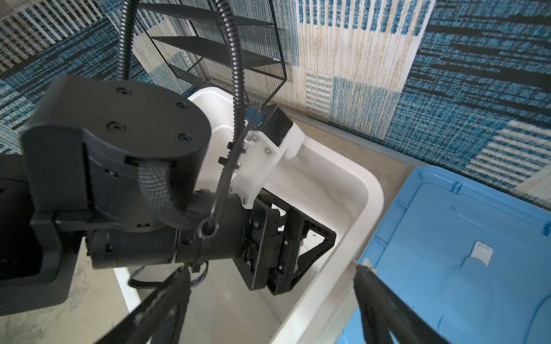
I'm trying to aim at the blue lid near column 485, row 304 — tell me the sideways and up/down shift. Answer in metres. Reply in plain English.
0.274 m to the right and 0.168 m down should do it.
How far past the fingertips, in the pointing direction, is the blue lid near column 485, row 304? Answer in metres. Reply in plain English.
That'd be 0.084 m.
